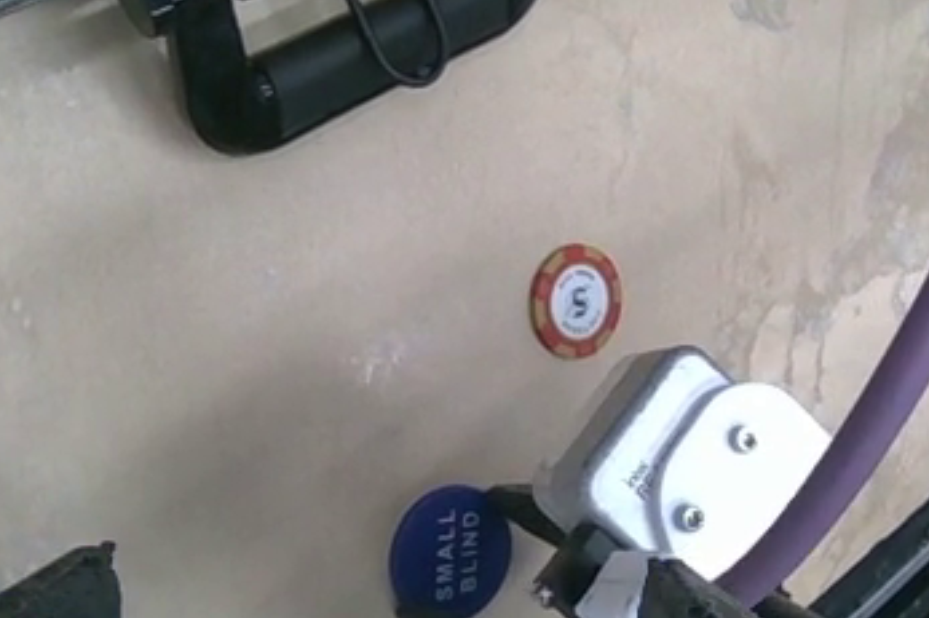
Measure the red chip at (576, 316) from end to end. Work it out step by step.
Actual size ~ 4.0 cm
Edge pixels: (576, 244), (576, 359)
Size in the image = 359 - 244 = 115 px
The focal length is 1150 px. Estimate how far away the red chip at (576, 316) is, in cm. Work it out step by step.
Distance from the camera = focal length * actual size / size in the image = 1150 * 4.0 / 115 = 40.0 cm
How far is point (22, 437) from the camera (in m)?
0.306
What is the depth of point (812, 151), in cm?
46.9
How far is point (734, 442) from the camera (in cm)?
22.3
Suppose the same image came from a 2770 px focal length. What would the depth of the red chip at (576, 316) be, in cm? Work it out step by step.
Distance from the camera = focal length * actual size / size in the image = 2770 * 4.0 / 115 = 96.3 cm
